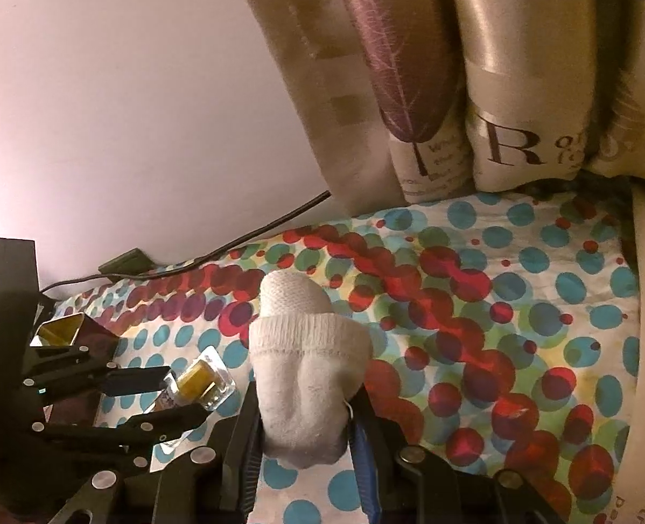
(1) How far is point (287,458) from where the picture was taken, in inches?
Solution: About 3.4 inches.
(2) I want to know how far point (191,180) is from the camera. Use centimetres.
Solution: I'd say 29.1 centimetres.
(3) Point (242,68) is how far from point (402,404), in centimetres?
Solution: I get 25.1 centimetres.
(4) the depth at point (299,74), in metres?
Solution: Roughly 0.199 metres from the viewpoint.
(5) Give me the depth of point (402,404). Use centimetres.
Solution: Point (402,404) sits about 17.2 centimetres away.
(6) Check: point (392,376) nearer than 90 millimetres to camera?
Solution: No
